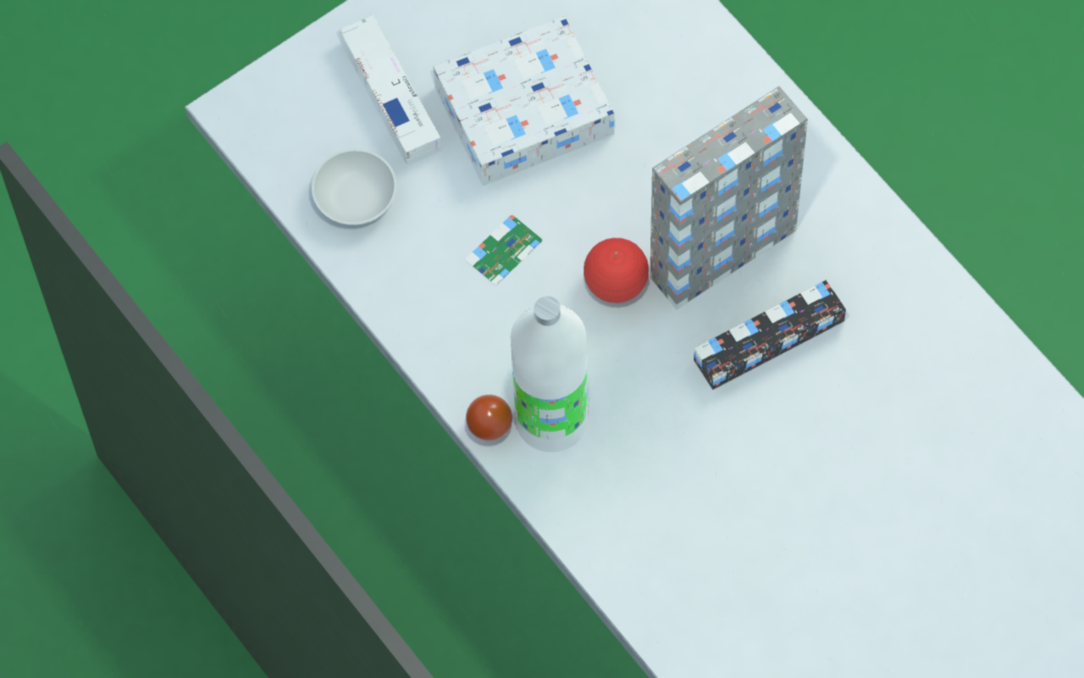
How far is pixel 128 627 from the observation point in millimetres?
4953

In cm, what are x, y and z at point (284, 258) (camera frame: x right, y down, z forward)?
(-38.6, -12.1, 519.9)

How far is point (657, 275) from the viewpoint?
168.04 inches

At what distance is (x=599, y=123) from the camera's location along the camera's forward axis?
434.4cm

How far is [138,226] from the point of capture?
17.147 ft

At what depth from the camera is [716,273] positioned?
168.09 inches

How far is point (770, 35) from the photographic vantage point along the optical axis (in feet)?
17.543

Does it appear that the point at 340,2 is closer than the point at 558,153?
No

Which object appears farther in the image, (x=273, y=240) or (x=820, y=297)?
(x=273, y=240)

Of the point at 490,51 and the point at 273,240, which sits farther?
the point at 273,240

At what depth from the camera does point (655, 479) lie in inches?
164.81

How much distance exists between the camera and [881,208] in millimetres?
4336

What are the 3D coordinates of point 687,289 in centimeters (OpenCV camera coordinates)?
(17.8, -6.1, 425.0)

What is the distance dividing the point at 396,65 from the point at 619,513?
66.0cm

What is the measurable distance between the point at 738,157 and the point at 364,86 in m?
0.602

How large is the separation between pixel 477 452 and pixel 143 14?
1445 millimetres

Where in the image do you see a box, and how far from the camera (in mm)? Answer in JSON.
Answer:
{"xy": [390, 90], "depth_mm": 4380}

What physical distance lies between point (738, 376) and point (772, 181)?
0.832ft
